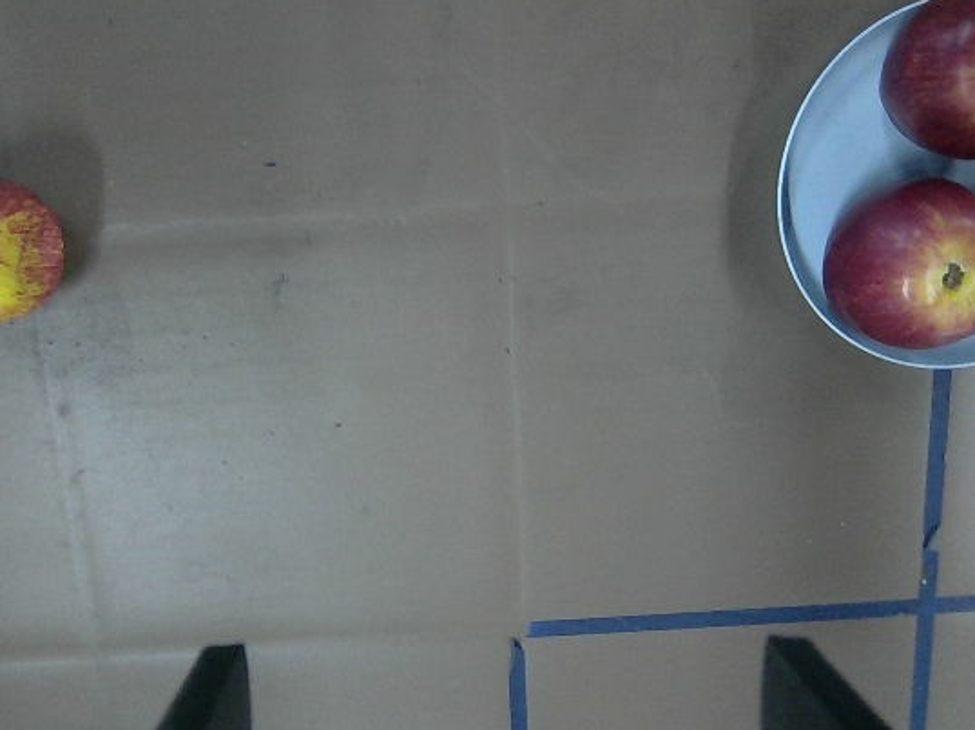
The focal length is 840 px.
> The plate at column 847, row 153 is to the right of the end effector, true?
yes
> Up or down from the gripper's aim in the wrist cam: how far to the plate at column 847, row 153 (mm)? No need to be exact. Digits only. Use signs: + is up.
134
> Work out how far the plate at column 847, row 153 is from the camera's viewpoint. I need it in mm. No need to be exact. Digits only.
425
